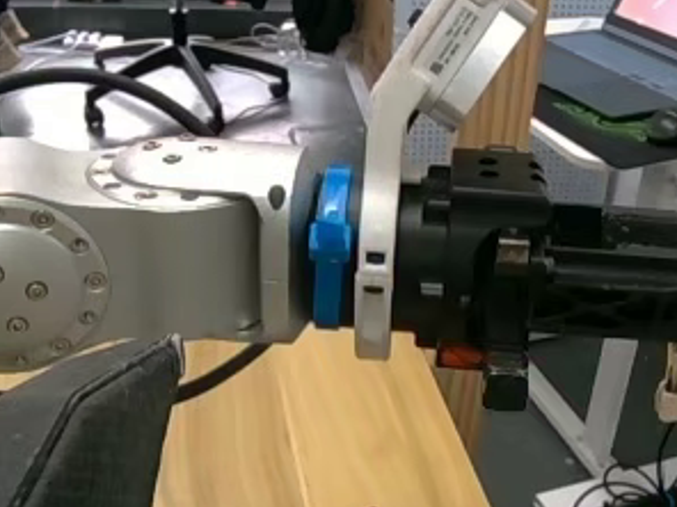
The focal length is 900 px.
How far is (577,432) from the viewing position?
1432mm

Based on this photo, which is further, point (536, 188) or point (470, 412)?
point (470, 412)

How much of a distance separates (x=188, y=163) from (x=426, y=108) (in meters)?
0.07

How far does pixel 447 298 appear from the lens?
0.784 feet

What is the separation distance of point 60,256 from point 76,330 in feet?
0.07

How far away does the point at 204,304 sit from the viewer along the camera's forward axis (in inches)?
9.70

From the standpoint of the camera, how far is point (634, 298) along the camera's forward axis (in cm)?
23.7

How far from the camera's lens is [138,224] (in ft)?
0.76

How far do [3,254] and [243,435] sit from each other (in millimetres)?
310

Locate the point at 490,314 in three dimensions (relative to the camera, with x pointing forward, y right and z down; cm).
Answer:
(23.6, 4.1, 1.6)

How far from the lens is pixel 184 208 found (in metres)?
0.23

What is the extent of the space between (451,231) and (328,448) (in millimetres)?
303

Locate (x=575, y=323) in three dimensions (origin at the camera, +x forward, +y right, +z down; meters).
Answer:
(0.242, 0.065, 0.019)

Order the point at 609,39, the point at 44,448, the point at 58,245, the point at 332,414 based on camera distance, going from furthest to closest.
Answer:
the point at 609,39, the point at 332,414, the point at 58,245, the point at 44,448

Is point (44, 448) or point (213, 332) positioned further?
point (213, 332)

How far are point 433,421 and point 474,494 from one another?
0.204ft

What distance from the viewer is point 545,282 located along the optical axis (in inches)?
9.29

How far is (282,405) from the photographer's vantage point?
542 millimetres

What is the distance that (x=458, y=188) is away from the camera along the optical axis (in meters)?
0.24

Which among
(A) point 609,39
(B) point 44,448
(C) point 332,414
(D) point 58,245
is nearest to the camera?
(B) point 44,448

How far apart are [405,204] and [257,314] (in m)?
0.05

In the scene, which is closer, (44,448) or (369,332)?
(44,448)

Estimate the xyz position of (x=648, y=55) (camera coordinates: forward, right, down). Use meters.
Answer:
(1.269, 0.451, -0.287)
